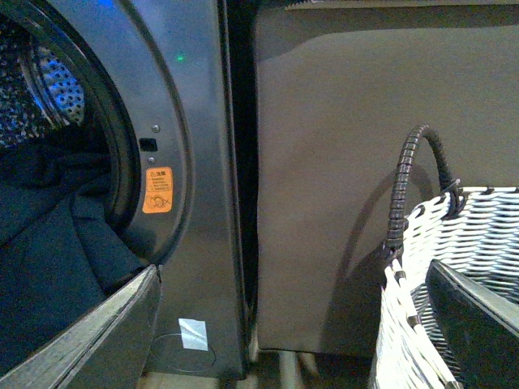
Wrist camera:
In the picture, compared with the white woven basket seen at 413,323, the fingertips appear higher.
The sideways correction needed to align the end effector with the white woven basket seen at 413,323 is 82 mm to the right.
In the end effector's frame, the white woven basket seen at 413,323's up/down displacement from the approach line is 88 mm down.
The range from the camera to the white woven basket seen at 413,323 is 188 mm.
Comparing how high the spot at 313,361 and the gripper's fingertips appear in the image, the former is lower.
